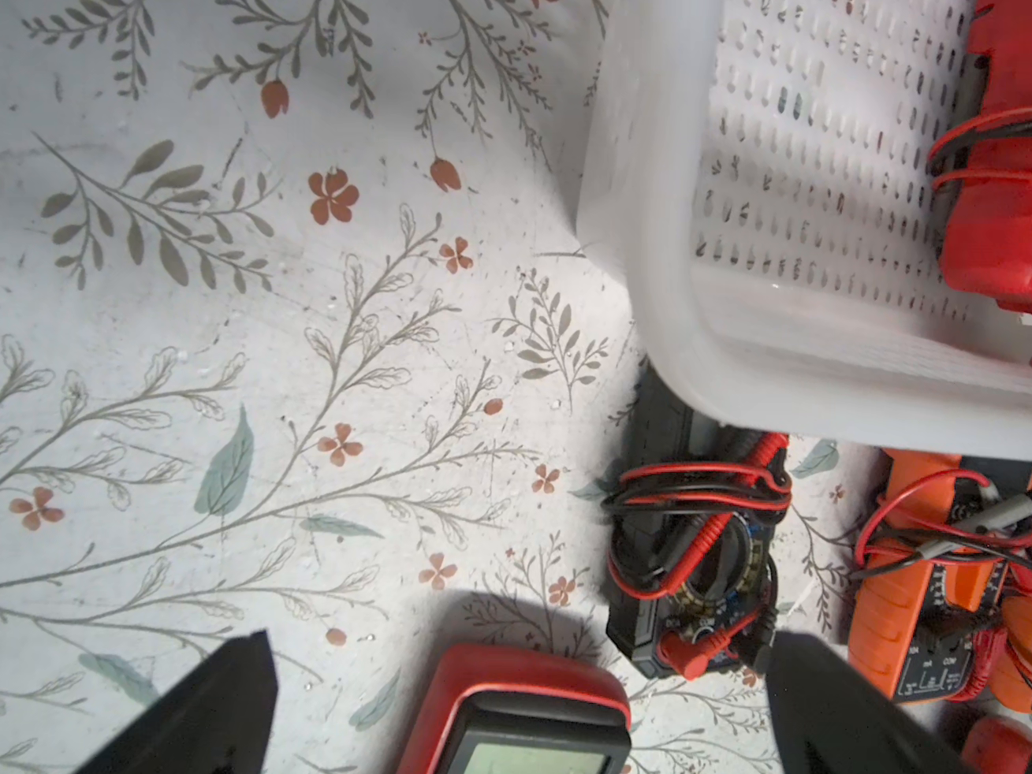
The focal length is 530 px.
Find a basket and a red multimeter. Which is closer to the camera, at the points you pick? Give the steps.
Basket: pixel (784, 49), depth ≈ 22.6 cm
Red multimeter: pixel (516, 751), depth ≈ 19.8 cm
Depths: 19.8 < 22.6
Answer: red multimeter
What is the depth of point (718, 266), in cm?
23.1
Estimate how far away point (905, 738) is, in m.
0.07
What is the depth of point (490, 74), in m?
0.19
